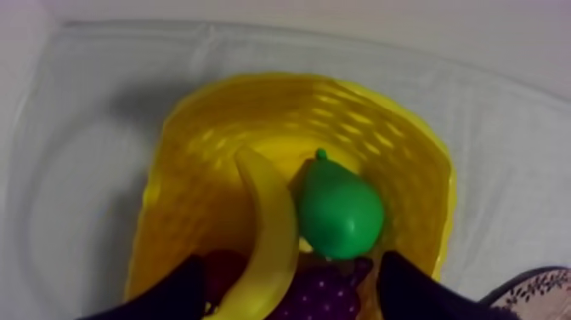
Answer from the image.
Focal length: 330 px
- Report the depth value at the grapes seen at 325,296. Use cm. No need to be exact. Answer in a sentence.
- Seen from the camera, the grapes seen at 325,296 lies at a depth of 21 centimeters.
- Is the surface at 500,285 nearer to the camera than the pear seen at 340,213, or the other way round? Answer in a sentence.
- Between the pear seen at 340,213 and the surface at 500,285, the one more in the foreground is the pear seen at 340,213.
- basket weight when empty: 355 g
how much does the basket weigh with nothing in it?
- 355 g
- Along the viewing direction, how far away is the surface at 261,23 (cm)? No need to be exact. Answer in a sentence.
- Along the camera's viewing axis, the surface at 261,23 is 29 centimeters out.
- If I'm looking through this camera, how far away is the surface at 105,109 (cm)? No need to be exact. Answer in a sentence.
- Seen from the camera, the surface at 105,109 lies at a depth of 30 centimeters.
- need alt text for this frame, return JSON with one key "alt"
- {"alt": "Top-down view of a yellow basket with a banana, a green pear and purple grapes inside"}
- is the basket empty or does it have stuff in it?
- It has stuff in it.
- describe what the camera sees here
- A yellow basket on a pale surface holds a banana, a green pear, purple grapes and a dark red item, with part of a patterned round object at the lower right.
